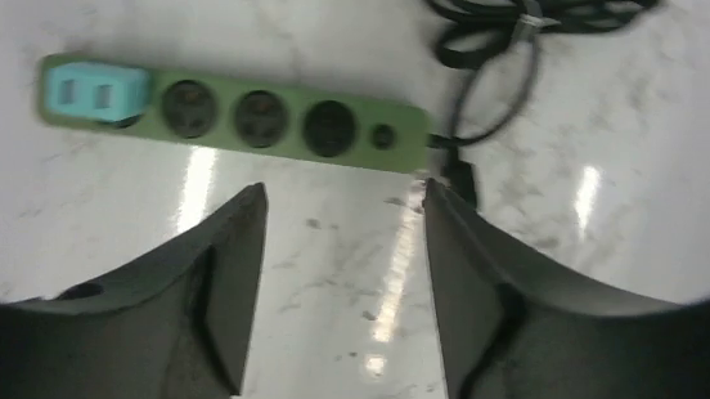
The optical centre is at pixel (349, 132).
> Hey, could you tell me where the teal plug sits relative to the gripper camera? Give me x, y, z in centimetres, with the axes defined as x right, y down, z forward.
(-13.7, -2.1, 26.0)
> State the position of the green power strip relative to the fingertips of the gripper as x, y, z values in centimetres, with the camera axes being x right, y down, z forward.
(-9.1, -3.2, 16.6)
